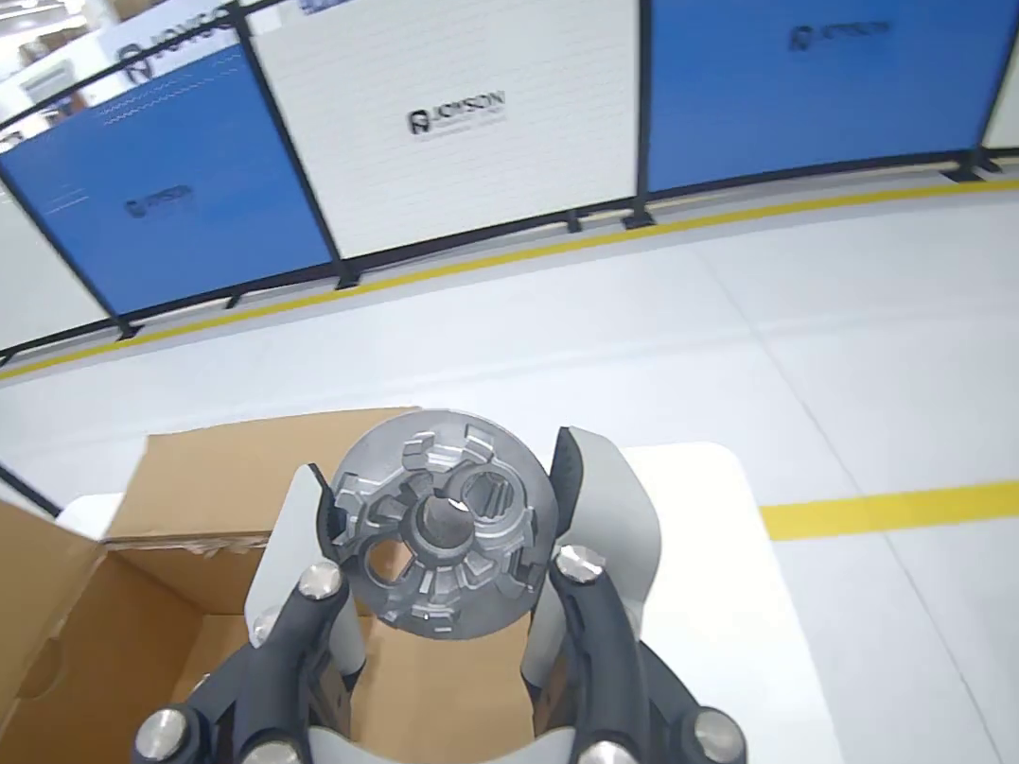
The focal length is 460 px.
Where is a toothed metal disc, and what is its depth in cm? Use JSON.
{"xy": [435, 561], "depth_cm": 11.1}
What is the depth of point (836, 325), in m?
1.43
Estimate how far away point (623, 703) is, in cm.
6.6
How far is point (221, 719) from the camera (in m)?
0.07
